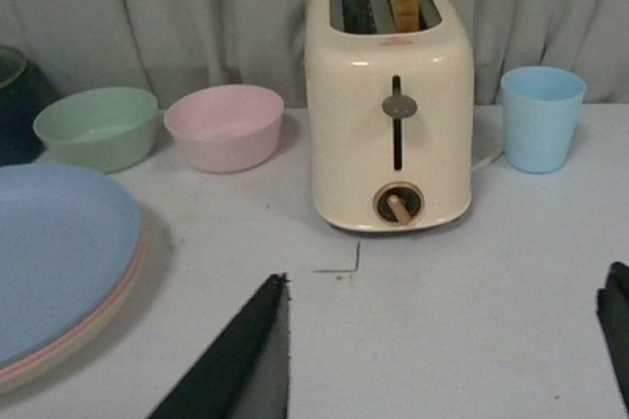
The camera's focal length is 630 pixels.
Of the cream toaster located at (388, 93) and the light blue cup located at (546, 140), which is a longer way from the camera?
light blue cup
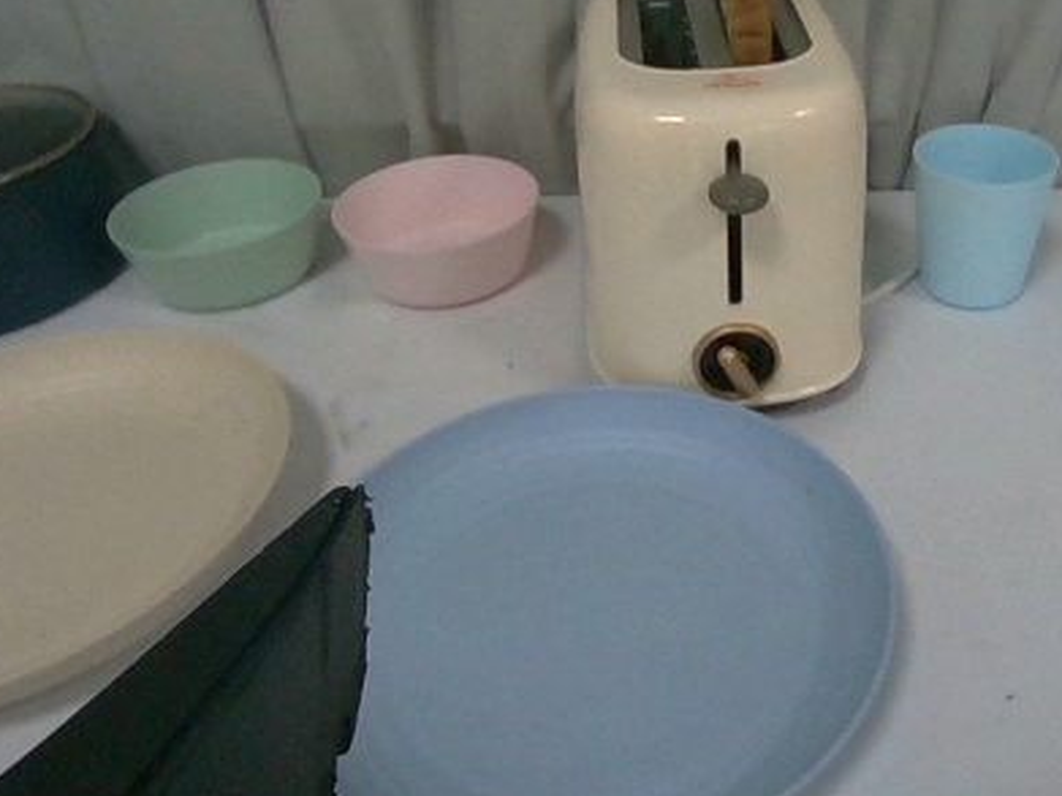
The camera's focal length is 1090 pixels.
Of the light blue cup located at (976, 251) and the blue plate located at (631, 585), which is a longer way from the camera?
light blue cup
